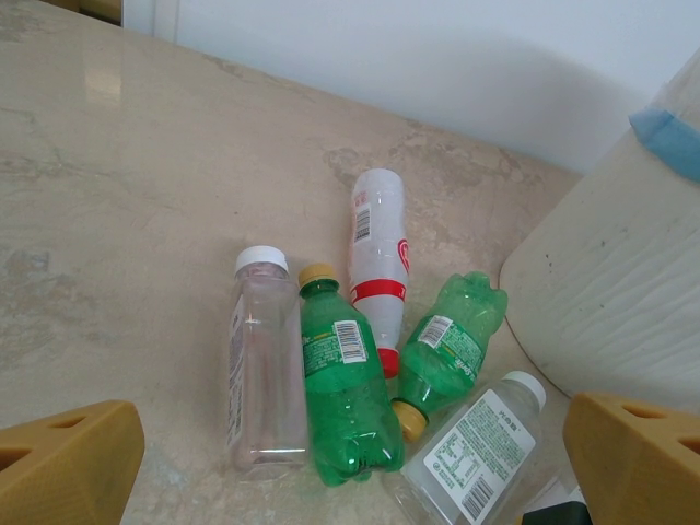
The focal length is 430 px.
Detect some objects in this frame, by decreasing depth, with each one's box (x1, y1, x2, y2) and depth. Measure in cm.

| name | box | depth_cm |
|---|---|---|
| white plastic bottle | [349, 168, 409, 378] | 37.2 |
| large white cylinder | [501, 52, 700, 411] | 35.4 |
| green plastic bottle | [393, 271, 508, 442] | 33.0 |
| white plastic bottle | [384, 371, 546, 525] | 29.0 |
| green plastic bottle | [299, 264, 404, 487] | 26.7 |
| white plastic bottle | [226, 246, 308, 480] | 24.0 |

